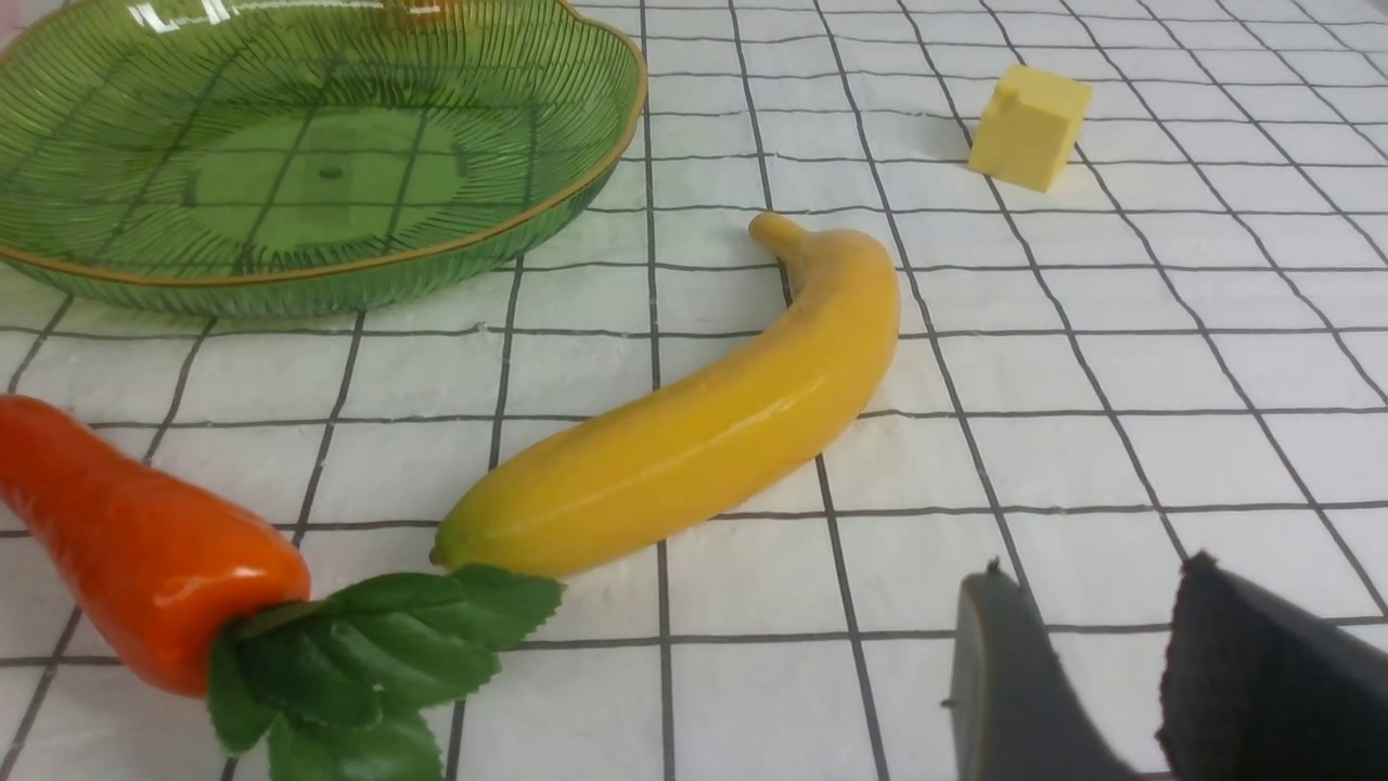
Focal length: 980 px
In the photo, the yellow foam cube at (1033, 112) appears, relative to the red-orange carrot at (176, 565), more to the right.
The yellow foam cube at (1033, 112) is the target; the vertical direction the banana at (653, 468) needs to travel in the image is up.
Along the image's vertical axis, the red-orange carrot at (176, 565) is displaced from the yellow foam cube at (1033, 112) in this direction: down.
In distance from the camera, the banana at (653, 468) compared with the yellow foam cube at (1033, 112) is closer.
